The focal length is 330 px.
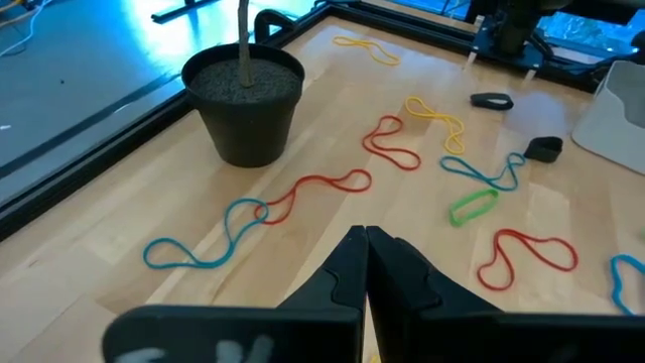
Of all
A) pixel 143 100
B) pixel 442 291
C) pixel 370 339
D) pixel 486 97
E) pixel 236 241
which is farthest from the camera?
pixel 143 100

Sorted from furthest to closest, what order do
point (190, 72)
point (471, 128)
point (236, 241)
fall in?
point (471, 128) → point (190, 72) → point (236, 241)

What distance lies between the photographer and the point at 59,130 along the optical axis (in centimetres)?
161.8

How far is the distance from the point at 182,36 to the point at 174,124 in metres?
2.396

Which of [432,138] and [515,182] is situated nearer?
[515,182]

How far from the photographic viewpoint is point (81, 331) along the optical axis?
0.795 feet

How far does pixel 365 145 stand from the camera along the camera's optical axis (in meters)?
0.419

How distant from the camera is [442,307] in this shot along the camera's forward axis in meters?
0.058

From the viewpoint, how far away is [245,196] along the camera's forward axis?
13.56 inches

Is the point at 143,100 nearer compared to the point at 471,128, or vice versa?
the point at 471,128

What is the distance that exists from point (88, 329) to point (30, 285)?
6.7 centimetres

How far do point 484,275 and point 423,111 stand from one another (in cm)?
26.3

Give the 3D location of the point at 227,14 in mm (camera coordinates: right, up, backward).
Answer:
(-828, 1435, -2731)

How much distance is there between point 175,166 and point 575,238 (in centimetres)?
44.3

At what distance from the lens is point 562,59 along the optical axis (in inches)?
23.91

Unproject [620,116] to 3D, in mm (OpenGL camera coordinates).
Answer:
(372, 86, -407)

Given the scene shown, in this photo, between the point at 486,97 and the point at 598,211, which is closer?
the point at 598,211

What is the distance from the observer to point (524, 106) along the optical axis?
522 mm

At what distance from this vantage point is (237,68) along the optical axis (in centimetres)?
35.5

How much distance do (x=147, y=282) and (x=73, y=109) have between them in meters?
1.964

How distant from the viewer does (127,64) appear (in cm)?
208.7

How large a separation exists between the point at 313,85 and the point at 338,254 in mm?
457

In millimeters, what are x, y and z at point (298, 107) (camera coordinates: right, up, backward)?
(-38, 110, -462)
